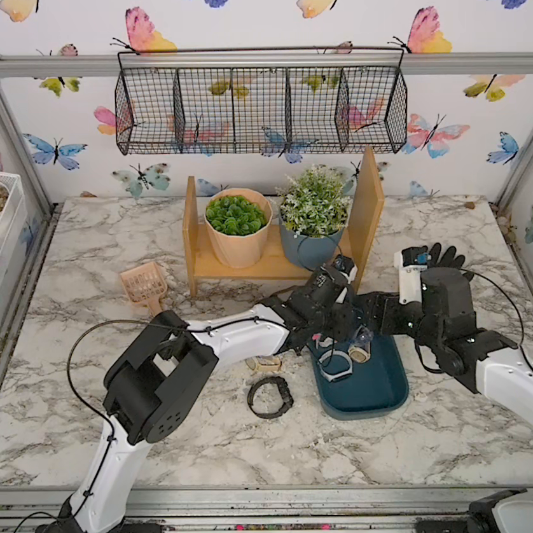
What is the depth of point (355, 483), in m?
0.824
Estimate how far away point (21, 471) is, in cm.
83.2
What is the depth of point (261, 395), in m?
0.917
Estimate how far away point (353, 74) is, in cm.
95.0
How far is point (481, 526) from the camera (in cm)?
66.4
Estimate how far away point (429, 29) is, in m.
0.931
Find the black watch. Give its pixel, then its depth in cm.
(287, 403), 87.1 cm
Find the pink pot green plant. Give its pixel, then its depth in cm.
(237, 220), 93.2 cm
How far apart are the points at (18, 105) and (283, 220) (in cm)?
63.1
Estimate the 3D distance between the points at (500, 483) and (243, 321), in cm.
55.9
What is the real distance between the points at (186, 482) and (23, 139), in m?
0.826
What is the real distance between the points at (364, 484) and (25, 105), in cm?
101.6
